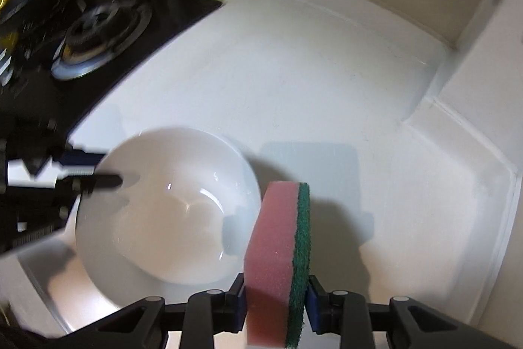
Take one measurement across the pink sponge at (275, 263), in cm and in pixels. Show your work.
True size ≈ 2.8 cm
Edge pixels: (244, 262), (309, 266)
Size in the image = √((309 - 244)² + (266 - 262)²) = 65 px
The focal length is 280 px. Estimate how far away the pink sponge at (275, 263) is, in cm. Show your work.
Distance = focal length × true size / size in the image = 280 × 2.8 / 65 = 12.1 cm
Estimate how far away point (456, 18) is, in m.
0.25
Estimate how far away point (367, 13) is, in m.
0.34
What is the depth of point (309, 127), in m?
0.30
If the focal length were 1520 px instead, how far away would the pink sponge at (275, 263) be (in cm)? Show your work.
Distance = focal length × true size / size in the image = 1520 × 2.8 / 65 = 65.5 cm
